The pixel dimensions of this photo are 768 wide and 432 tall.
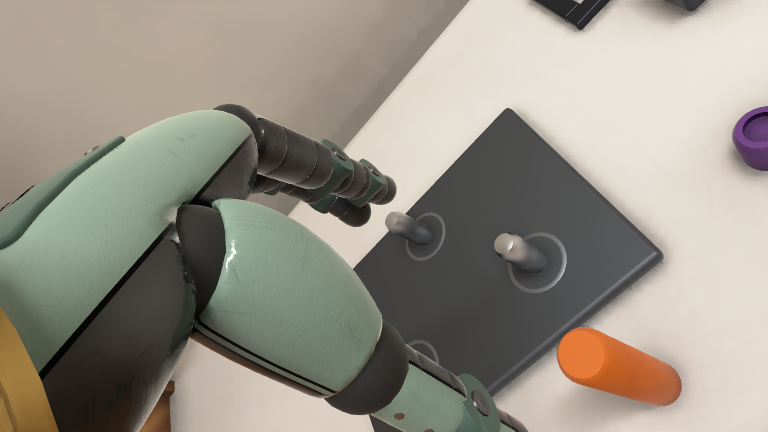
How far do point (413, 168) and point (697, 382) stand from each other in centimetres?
26.0

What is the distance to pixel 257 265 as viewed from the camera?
7.6 centimetres

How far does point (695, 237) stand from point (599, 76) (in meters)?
0.13

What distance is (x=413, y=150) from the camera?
17.31 inches

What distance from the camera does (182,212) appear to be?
77 mm

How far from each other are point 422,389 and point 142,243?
0.06m

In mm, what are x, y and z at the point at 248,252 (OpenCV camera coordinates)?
(-21, 6, 76)

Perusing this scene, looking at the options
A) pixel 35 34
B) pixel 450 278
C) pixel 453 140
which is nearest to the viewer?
pixel 450 278

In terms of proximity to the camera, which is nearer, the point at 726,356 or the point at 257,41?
the point at 726,356

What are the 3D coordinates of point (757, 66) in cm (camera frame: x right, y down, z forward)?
(20.0, -8.0, 26.7)

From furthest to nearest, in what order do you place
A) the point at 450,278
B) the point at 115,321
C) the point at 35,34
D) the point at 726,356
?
the point at 35,34 → the point at 450,278 → the point at 726,356 → the point at 115,321

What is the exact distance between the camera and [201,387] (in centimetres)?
55.1

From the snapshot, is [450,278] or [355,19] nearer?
[450,278]

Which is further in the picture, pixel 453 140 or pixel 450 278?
pixel 453 140

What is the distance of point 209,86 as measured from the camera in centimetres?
54.1

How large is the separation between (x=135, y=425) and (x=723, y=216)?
28.0cm

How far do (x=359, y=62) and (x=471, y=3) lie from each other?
16.7 cm

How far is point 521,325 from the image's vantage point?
0.30 metres

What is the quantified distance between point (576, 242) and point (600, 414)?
3.69 inches

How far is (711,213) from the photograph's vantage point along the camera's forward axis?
25.8 cm

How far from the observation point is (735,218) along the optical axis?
249mm

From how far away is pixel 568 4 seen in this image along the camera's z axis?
36.3 centimetres

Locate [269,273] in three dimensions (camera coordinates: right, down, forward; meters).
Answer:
(-0.018, 0.009, 0.077)
